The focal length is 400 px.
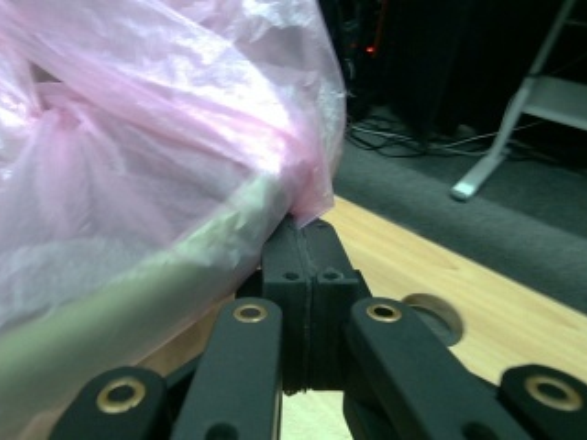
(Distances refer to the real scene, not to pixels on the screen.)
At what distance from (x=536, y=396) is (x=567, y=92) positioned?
1.847 metres

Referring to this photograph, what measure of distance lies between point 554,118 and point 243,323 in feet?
6.104

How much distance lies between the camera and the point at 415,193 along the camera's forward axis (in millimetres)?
1585

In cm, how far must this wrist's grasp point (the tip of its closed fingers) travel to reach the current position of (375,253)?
25.7

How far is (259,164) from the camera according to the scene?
0.118m

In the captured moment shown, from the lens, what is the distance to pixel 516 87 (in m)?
1.653

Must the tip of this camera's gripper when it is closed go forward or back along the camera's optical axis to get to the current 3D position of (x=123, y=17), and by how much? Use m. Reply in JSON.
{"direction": "forward", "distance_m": 0.039}

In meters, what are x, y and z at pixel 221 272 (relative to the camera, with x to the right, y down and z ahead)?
(-0.018, 0.013, 0.096)

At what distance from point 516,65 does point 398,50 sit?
0.446m

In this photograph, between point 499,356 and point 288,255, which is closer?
point 288,255

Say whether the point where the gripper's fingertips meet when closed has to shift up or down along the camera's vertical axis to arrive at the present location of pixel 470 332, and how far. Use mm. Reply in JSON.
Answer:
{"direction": "down", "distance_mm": 75}

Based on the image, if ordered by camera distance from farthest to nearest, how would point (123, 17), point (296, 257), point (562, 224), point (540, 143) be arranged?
1. point (540, 143)
2. point (562, 224)
3. point (123, 17)
4. point (296, 257)

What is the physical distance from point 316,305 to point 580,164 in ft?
6.900

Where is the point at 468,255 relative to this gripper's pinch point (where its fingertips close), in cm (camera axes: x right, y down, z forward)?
(56.6, 10.8, 123.0)

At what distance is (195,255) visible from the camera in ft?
0.311

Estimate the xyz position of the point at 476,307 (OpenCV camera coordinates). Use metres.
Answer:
(0.142, 0.069, 0.324)

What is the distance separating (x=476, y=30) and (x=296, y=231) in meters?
1.581

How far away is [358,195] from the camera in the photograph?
5.064ft

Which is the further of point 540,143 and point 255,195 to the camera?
point 540,143

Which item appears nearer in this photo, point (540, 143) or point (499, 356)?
point (499, 356)

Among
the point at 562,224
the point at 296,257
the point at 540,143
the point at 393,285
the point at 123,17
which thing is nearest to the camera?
the point at 296,257

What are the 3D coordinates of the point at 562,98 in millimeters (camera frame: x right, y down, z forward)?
(994, -454, 1559)

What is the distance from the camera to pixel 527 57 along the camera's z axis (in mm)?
1566

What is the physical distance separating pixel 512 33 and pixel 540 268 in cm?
87.9

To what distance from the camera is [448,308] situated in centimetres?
32.1

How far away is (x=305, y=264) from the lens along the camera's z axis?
9.0cm

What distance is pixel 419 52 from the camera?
1597 millimetres
